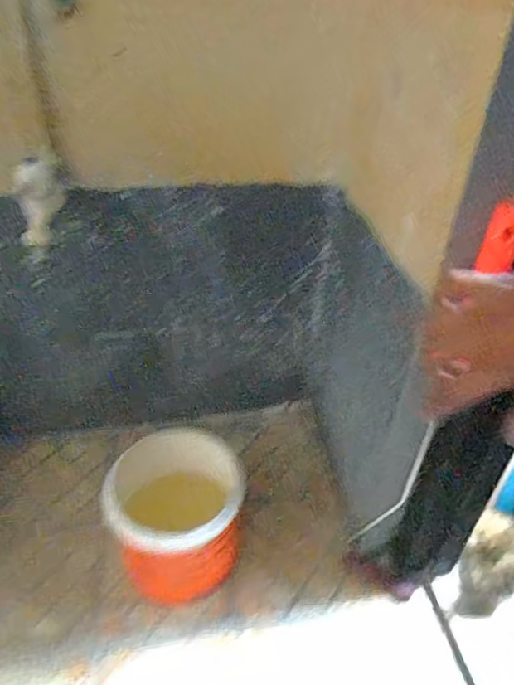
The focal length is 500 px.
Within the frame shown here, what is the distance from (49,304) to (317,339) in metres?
0.504

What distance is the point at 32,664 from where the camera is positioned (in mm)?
686

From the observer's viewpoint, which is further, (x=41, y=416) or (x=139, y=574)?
(x=41, y=416)

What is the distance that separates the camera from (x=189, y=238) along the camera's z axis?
2.744 ft

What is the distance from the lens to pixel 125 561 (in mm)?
809

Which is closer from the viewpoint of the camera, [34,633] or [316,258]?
[34,633]

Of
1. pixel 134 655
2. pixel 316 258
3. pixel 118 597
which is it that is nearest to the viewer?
pixel 134 655

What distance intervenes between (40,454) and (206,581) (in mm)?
394

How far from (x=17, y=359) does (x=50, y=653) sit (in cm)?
46.9

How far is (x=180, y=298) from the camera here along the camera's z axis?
89.9 cm

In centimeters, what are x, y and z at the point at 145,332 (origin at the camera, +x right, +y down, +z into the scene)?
(-20.7, -1.9, 92.4)

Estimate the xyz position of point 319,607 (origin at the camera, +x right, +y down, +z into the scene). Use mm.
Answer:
(97, 410, 770)

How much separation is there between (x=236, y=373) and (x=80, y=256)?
386mm

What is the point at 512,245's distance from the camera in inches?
17.11

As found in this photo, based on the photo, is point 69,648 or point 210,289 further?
point 210,289

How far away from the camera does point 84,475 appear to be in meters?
0.919

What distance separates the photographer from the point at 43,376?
3.025 ft

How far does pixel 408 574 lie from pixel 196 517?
0.354 m

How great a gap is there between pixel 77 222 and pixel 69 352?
26.1 cm

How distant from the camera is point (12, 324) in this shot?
0.852 m

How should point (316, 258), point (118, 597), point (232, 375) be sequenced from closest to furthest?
1. point (118, 597)
2. point (316, 258)
3. point (232, 375)

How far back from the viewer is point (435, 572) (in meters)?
0.773

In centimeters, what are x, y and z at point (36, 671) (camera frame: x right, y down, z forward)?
(-30.1, 45.0, 68.1)
